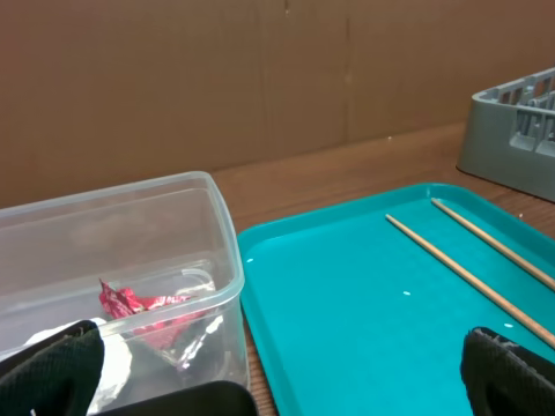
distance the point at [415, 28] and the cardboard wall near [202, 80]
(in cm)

35.7

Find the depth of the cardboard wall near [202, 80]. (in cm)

54.8

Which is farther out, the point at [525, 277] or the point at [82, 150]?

point at [82, 150]

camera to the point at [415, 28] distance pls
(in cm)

60.8

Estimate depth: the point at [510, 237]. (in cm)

39.1

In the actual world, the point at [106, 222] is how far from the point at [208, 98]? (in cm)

28.0

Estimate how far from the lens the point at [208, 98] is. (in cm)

56.2

